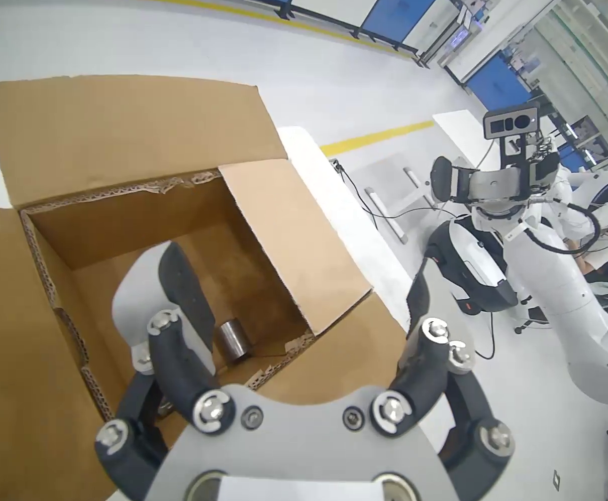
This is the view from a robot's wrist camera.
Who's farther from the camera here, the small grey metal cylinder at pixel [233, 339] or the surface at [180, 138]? The small grey metal cylinder at pixel [233, 339].
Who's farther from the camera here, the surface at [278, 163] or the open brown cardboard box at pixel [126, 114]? The surface at [278, 163].
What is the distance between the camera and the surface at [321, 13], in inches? The camera is 101.8 inches from the surface at [321, 13].
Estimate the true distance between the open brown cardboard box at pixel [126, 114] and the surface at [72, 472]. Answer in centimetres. Somewhere around 29.6 centimetres.
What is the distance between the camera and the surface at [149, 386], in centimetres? Around 7.5 centimetres.
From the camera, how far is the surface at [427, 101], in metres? I'd estimate 3.511 metres.
